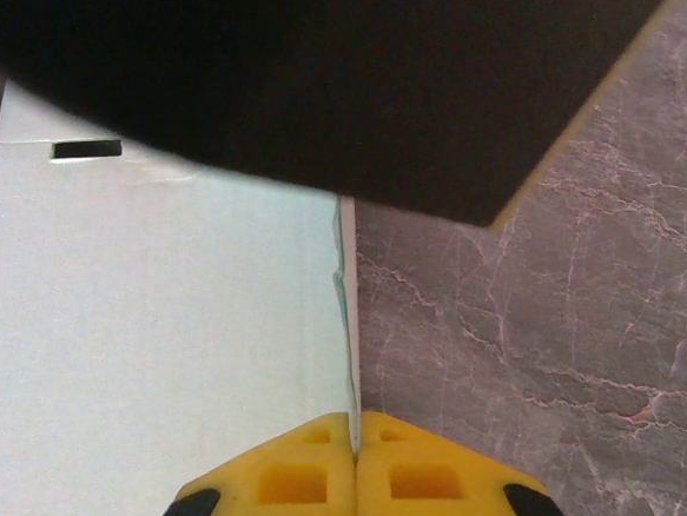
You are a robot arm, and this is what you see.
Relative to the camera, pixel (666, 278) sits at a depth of 0.15 m.
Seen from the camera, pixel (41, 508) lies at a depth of 0.12 m.
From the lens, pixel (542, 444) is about 0.14 m away.
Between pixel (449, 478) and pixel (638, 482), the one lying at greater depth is pixel (638, 482).
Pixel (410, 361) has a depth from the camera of 0.14 m.
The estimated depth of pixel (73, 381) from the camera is 0.13 m.
